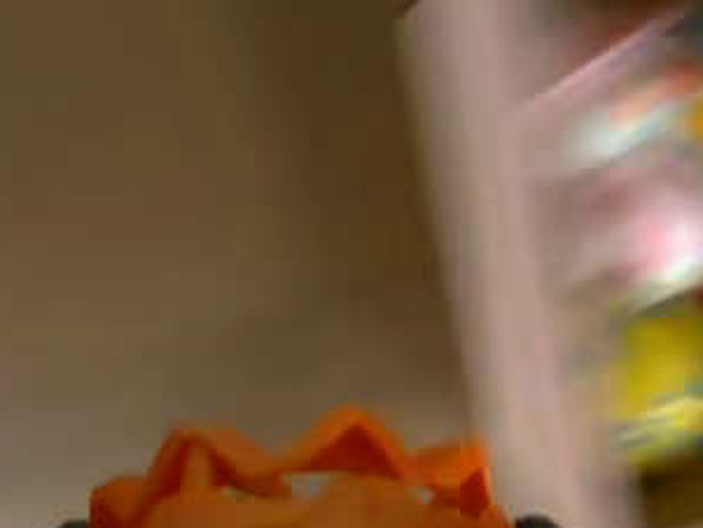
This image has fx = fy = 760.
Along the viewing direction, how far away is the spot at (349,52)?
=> 29.3 cm
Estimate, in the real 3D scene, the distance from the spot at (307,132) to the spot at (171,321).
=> 9.1 cm
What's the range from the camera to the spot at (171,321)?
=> 29.8 cm
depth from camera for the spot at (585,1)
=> 27.1 cm
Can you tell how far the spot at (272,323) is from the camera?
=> 30.3 cm
